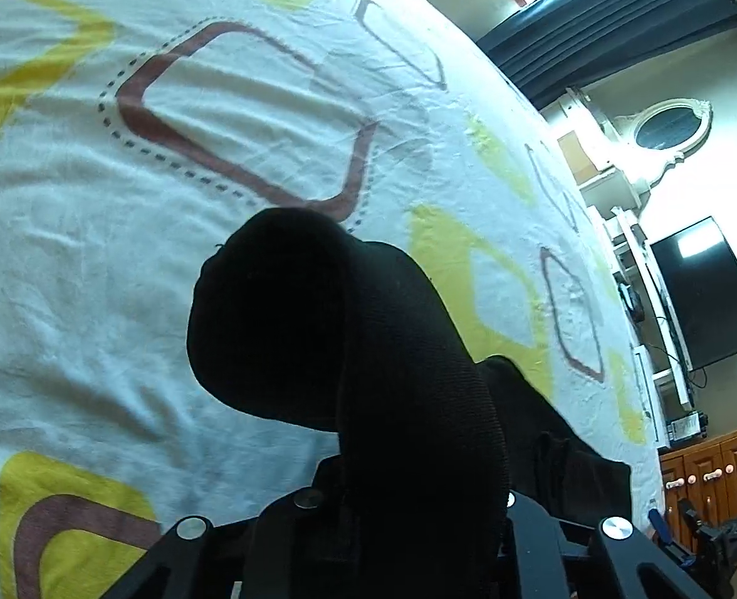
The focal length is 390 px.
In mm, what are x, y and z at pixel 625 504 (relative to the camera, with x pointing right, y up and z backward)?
(333, -267, -369)

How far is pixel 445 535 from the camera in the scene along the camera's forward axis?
0.065 m

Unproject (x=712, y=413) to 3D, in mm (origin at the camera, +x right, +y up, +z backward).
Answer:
(1831, -586, -1379)

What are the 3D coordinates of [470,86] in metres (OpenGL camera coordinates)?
(0.230, 0.513, -0.798)

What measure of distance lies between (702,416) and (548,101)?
9.074 feet

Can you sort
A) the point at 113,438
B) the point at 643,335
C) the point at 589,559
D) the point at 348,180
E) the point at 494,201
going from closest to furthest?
the point at 589,559, the point at 113,438, the point at 348,180, the point at 494,201, the point at 643,335

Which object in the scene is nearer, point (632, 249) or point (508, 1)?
point (632, 249)

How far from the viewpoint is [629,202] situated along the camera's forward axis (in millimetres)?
2142

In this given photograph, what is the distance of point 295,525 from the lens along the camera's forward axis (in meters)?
0.072

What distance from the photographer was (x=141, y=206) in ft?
0.595

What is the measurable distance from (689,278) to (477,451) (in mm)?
2334

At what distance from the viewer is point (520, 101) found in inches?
51.28

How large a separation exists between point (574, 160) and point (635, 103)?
44.94 inches

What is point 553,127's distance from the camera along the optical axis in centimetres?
262.6

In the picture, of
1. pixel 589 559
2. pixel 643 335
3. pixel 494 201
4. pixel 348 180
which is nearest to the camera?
pixel 589 559

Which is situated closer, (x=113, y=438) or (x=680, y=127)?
(x=113, y=438)

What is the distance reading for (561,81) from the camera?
8.591 feet

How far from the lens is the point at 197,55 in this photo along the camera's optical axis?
25.3 cm

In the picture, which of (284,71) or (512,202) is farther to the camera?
(512,202)

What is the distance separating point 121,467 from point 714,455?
190.9 cm

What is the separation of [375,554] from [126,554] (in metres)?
0.122

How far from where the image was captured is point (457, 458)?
0.067 m

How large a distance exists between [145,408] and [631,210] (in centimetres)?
286.1
